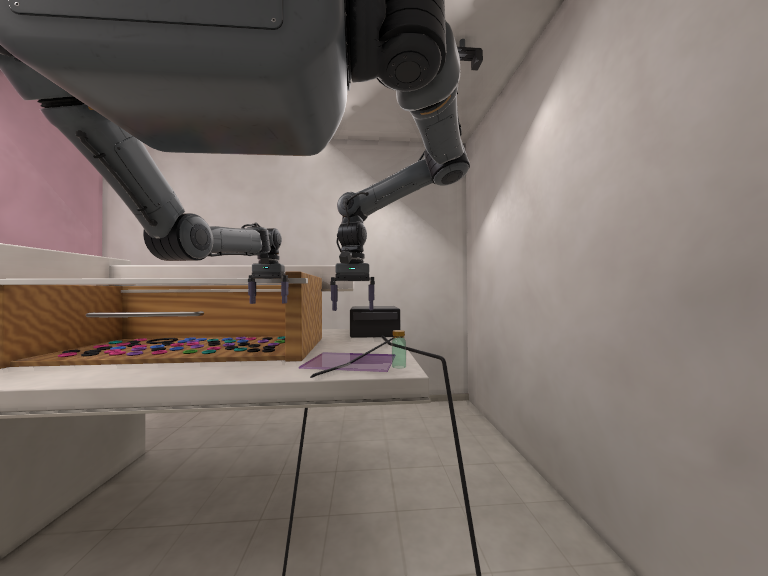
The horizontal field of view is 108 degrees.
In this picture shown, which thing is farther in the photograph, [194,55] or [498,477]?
[498,477]

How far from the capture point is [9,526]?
3.486 feet

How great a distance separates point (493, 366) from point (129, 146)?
7.044ft

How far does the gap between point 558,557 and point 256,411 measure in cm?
213.4

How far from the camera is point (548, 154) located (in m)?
1.413

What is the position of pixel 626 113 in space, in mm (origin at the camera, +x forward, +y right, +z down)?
(993, 868, -625)

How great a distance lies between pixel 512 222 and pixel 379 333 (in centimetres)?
109.6

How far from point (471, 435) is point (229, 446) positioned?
5.250ft

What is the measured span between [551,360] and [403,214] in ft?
5.419

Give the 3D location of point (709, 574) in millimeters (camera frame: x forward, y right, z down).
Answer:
(762, 893, 786)

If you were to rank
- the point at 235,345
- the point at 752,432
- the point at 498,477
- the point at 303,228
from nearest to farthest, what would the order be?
the point at 752,432, the point at 235,345, the point at 498,477, the point at 303,228

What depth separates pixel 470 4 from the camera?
1315 millimetres

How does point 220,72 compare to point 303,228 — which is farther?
point 303,228

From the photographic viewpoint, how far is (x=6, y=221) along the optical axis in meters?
1.698

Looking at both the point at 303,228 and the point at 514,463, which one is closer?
the point at 514,463

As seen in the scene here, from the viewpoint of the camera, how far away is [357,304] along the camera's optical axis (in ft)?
8.093

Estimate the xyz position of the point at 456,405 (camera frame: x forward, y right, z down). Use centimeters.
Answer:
(240.2, 62.8, 101.7)

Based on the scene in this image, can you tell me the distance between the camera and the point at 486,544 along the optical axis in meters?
1.087

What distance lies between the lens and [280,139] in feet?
1.204

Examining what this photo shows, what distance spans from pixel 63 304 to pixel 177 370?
70.7 centimetres

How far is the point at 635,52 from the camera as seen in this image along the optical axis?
3.148 ft

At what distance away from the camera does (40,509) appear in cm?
116.4

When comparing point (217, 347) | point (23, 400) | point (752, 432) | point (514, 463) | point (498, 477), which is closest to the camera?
point (752, 432)
